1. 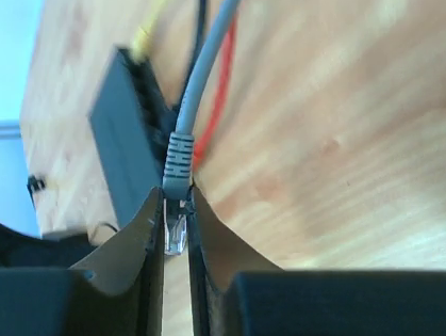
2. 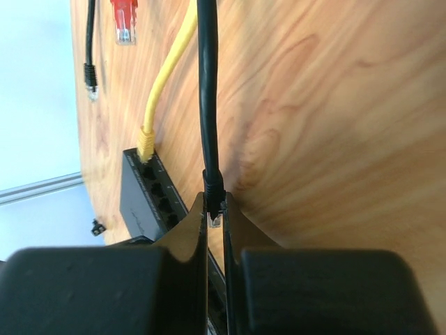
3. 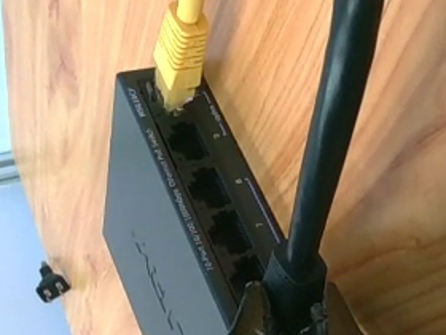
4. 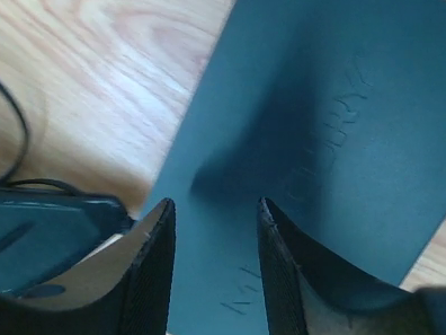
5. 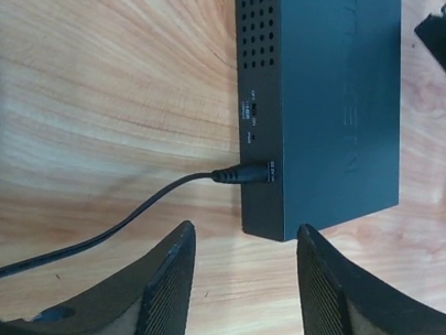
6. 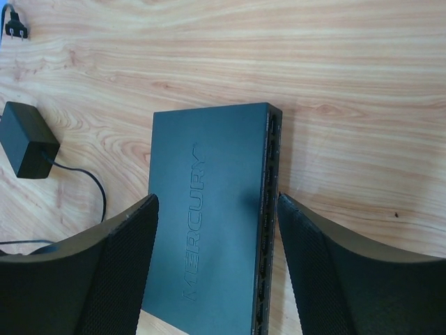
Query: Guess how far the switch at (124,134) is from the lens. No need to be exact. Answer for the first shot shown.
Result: 33 centimeters
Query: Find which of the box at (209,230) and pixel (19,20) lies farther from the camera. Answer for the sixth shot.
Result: pixel (19,20)
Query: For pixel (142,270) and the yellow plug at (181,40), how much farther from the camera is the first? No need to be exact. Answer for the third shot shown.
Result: 5 centimeters
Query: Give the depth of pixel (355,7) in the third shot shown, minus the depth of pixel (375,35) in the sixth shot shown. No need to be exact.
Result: -7 centimeters
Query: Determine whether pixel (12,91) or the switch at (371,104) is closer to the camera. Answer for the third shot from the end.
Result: the switch at (371,104)
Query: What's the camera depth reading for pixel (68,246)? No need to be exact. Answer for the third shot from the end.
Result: 17 centimeters
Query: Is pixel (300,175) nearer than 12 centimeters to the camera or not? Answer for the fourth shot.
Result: no
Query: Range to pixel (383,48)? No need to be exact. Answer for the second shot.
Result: 7 centimeters
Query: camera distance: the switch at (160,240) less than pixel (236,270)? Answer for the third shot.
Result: no
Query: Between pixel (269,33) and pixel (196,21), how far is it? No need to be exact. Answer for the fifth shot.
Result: 3 centimeters
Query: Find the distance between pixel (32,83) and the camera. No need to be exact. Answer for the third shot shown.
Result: 51 centimeters
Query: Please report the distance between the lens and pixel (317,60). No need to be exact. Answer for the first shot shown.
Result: 20 centimeters
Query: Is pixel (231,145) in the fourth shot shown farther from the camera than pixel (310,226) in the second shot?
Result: yes
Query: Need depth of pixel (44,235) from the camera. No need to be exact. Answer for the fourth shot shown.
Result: 17 centimeters
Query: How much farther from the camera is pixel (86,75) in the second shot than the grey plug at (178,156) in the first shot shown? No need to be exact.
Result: 18 centimeters
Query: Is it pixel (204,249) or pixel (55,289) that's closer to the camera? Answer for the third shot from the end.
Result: pixel (55,289)
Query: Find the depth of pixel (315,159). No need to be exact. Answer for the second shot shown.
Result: 10 centimeters
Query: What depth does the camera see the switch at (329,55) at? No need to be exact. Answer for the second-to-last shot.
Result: 19 centimeters
